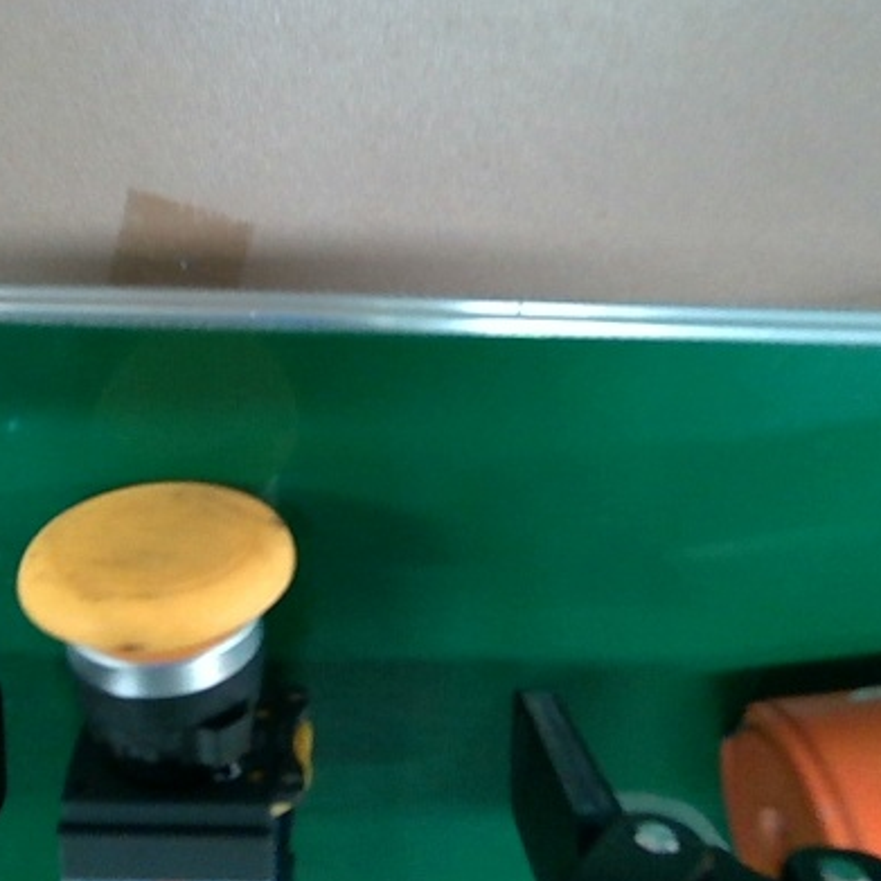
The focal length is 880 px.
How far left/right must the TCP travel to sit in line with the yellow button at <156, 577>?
left by 1.5 cm
